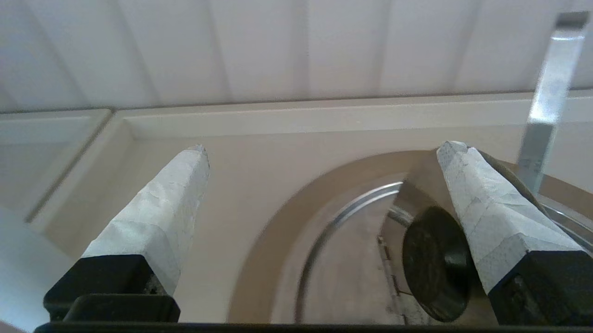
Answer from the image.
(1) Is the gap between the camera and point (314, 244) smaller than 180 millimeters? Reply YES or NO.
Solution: NO
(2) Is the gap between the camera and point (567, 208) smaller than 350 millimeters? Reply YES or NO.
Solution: YES
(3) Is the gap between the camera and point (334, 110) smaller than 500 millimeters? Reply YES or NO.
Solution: YES
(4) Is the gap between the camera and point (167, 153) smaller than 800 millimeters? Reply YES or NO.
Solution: YES
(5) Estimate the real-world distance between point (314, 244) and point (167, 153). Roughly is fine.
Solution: Just about 19 centimeters.
